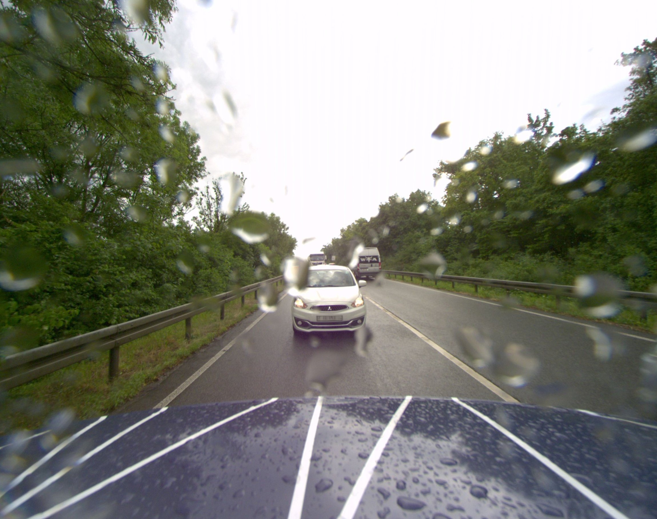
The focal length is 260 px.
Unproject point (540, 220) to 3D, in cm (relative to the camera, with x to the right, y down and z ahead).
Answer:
(1114, -205, 1413)

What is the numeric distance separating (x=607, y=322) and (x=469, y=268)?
11206 mm

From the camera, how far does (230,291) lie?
511 inches

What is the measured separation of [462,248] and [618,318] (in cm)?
1190

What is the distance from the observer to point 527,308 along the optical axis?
8.35 m

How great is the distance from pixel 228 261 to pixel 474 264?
1415 centimetres

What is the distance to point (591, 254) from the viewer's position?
1100cm

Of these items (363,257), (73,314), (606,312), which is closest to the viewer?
(73,314)

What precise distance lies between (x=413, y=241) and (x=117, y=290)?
1086 inches

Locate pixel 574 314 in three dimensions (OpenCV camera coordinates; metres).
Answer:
(7.26, 1.62, 7.87)

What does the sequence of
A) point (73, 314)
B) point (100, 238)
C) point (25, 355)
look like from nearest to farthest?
point (25, 355) → point (73, 314) → point (100, 238)

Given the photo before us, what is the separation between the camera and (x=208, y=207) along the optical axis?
22686mm

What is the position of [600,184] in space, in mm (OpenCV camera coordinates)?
(11371, -3100, 11325)

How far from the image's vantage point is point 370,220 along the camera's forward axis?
154 ft

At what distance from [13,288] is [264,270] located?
18645mm

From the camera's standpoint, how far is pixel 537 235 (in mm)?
13703

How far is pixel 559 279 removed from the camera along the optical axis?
1031cm

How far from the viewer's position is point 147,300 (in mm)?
7400

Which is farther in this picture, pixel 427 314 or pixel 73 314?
pixel 427 314

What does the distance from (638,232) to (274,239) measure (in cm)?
3330

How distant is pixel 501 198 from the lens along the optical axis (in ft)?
58.1

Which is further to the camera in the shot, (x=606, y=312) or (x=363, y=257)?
(x=363, y=257)
